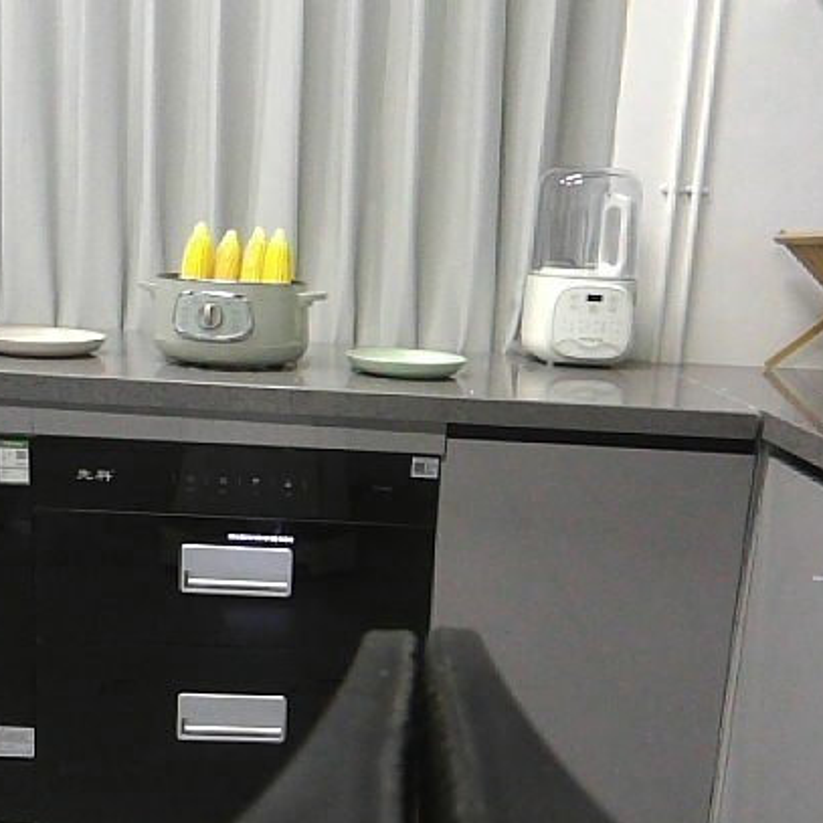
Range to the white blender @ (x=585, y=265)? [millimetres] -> It's 1916 millimetres away.
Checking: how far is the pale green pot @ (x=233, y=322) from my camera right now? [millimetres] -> I'd say 1513 millimetres.
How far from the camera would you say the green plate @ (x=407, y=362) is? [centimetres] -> The green plate @ (x=407, y=362) sits about 156.7 centimetres away.
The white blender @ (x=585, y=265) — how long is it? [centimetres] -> I'd guess 35.7 centimetres.
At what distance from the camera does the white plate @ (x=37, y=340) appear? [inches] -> Roughly 62.0 inches from the viewpoint.
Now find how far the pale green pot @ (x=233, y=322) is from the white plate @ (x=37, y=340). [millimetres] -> 324 millimetres
